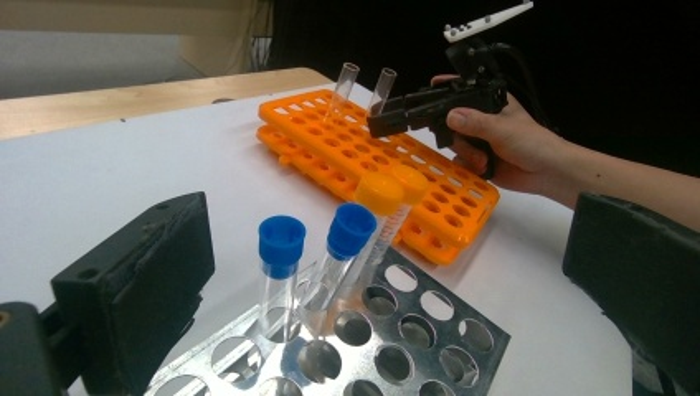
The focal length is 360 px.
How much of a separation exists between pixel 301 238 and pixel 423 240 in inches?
8.33

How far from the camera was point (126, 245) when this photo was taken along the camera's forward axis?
6.4 centimetres

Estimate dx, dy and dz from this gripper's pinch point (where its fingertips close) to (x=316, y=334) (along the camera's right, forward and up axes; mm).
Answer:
(-24, 45, -57)

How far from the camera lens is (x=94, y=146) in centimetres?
31.6

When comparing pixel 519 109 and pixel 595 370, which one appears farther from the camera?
pixel 519 109

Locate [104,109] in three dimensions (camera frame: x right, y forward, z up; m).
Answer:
(-0.272, 0.395, 0.099)

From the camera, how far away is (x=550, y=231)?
17.07 inches

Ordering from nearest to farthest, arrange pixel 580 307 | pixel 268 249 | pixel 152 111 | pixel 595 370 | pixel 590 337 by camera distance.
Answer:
pixel 268 249, pixel 595 370, pixel 590 337, pixel 580 307, pixel 152 111

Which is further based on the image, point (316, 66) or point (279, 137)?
point (316, 66)

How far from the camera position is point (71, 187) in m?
0.271

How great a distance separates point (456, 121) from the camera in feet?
1.113

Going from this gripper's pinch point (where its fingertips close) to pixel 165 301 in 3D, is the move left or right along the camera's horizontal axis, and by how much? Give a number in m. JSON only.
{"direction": "left", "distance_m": 0.046}

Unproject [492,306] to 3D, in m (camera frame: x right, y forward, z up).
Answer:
(0.123, 0.308, -0.093)

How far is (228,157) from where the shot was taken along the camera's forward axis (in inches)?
14.21

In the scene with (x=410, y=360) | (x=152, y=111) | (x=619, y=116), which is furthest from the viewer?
(x=619, y=116)

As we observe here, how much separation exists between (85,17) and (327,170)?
1.418m

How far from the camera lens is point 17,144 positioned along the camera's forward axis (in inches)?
11.41

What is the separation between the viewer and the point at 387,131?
37.6 cm

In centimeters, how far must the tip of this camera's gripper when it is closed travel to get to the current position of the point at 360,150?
25.8

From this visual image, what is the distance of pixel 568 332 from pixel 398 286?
21.0 centimetres

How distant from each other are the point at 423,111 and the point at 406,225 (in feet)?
0.390

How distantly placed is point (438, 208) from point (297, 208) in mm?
127

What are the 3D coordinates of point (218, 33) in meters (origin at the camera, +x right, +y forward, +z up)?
(-0.611, 1.666, 0.770)

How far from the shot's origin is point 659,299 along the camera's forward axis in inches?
2.78

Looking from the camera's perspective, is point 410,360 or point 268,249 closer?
point 268,249

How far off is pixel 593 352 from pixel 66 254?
40.2cm

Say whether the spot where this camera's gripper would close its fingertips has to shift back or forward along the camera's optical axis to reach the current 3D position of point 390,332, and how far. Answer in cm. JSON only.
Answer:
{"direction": "forward", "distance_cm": 5.7}
